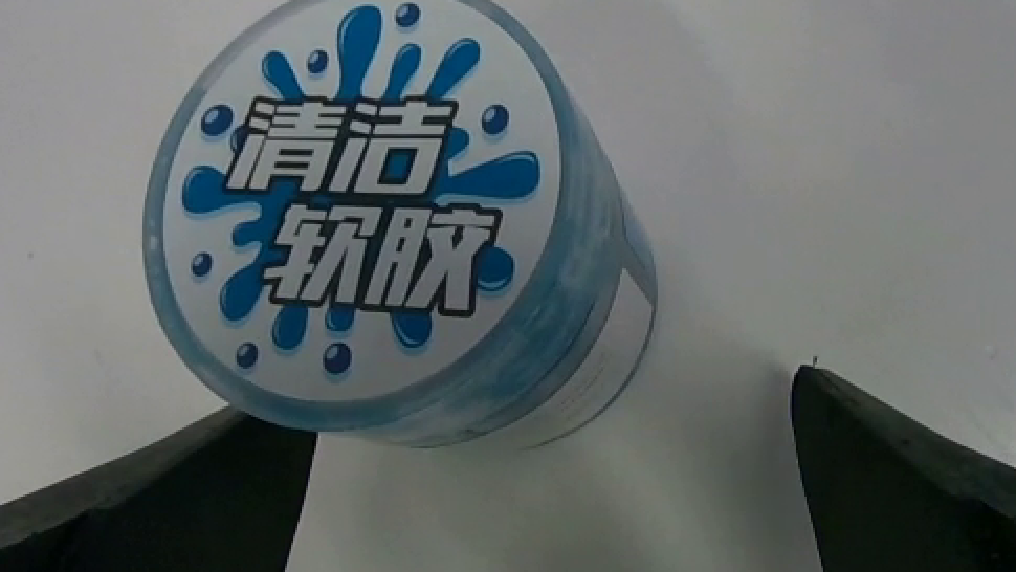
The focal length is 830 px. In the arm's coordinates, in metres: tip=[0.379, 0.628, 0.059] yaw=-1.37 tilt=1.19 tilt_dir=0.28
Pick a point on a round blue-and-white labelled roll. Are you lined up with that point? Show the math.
Round blue-and-white labelled roll: pixel (399, 252)
Spot straight below the gripper: (553, 391)
Offset right in the picture ≈ -0.006 m
Offset up in the picture ≈ 0.007 m
Picture right, in the arm's axes = (cos(yaw), sin(yaw)) = (cos(-1.37), sin(-1.37)) = (0.199, -0.980)
Picture up, in the arm's axes = (-sin(yaw), cos(yaw)) = (0.980, 0.199)
Move = offset right × picture right + offset up × picture up = -0.006 × (0.199, -0.980) + 0.007 × (0.980, 0.199) = (0.006, 0.007) m
New position = tip + move = (0.379, 0.628) + (0.006, 0.007) = (0.385, 0.635) m
Distance to move = √(0.006² + 0.007²) = 0.009 m
Lined up (within 0.02 m)? 0.009 < 0.02, so yes
